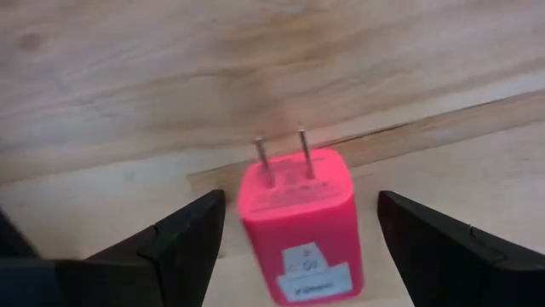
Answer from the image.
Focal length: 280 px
The red charger at pixel (x=300, y=223) sits 0.036 metres from the gripper's fingertips.
